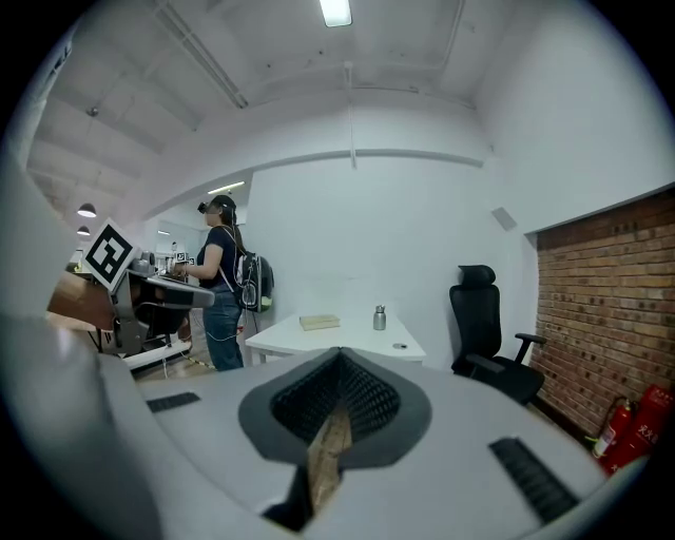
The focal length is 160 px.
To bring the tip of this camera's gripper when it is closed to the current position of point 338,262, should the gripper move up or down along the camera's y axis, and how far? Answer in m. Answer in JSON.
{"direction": "up", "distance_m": 0.114}

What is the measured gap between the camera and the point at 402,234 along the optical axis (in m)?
1.194

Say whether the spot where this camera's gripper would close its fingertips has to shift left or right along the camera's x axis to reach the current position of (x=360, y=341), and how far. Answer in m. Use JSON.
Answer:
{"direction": "right", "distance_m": 0.107}

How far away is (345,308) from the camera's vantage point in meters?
1.230

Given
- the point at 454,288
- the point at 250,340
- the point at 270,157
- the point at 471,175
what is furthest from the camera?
the point at 270,157

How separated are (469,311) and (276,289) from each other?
60.43 inches

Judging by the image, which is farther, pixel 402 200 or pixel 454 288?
pixel 402 200

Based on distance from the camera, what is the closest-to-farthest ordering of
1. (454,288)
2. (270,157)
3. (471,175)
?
(454,288) < (471,175) < (270,157)

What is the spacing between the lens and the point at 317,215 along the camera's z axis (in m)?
1.293

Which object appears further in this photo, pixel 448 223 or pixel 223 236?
pixel 448 223

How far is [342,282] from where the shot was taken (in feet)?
4.075

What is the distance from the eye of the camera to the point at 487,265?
1.076 m

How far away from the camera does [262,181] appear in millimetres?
1402

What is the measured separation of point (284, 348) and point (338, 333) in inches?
12.22

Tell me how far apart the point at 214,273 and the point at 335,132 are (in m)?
1.632

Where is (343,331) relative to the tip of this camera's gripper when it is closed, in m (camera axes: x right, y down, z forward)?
(0.027, 0.301, 0.769)

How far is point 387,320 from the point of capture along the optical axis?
3.635ft

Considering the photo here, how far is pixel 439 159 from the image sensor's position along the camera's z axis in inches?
45.98

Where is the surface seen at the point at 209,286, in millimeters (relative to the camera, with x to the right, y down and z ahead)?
(-956, 122, 976)

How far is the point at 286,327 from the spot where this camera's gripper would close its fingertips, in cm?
92.7

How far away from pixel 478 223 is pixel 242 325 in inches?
93.75

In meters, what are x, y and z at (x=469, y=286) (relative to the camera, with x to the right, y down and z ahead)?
(0.966, 0.123, 0.991)

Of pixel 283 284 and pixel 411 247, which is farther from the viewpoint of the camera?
pixel 283 284

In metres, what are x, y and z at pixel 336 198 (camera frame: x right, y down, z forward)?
(-0.024, -0.599, 1.278)

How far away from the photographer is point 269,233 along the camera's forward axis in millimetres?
1356

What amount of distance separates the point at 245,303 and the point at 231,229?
1.899ft

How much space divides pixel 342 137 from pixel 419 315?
1.721 m
